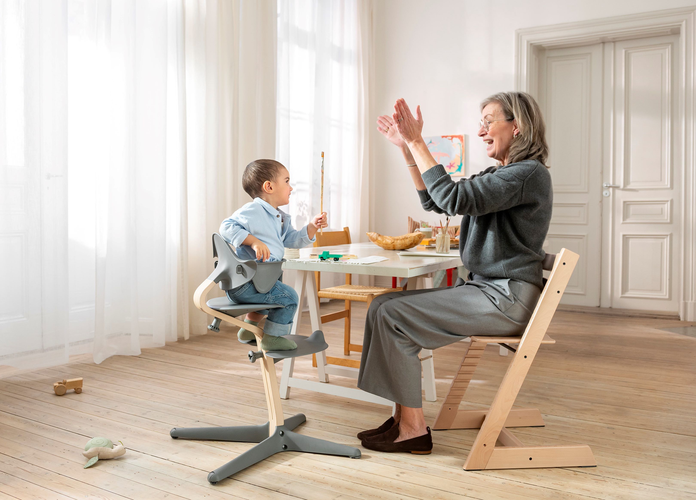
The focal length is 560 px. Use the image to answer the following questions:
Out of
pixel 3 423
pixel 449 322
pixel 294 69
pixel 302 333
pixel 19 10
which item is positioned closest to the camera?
pixel 449 322

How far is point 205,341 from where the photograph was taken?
3.58m

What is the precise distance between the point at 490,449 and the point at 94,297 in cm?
242

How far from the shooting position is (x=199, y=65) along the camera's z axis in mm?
3672

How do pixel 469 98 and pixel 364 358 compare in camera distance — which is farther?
pixel 469 98

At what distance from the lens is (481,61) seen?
17.3ft

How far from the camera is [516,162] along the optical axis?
1896mm

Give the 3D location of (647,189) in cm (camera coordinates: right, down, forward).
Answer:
(256, -52, 480)

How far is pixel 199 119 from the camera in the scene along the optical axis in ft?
12.1

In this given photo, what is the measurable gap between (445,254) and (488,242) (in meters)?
0.52

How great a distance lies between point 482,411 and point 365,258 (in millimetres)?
744

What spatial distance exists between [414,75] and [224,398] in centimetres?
419

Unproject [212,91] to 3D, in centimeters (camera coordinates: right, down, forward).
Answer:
(-90, -105, 372)

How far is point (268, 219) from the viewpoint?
1895mm

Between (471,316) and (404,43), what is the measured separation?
14.9ft

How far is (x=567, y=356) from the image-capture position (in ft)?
10.8

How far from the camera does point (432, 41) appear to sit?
18.2 ft

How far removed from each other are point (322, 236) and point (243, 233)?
54.9 inches

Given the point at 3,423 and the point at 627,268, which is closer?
the point at 3,423

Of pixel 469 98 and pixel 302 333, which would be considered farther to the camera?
pixel 469 98

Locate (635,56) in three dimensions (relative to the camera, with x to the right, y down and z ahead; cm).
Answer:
(246, -166, 481)

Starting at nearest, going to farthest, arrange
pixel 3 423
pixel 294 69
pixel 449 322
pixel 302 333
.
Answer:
pixel 449 322
pixel 3 423
pixel 302 333
pixel 294 69

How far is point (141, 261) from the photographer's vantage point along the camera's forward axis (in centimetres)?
336
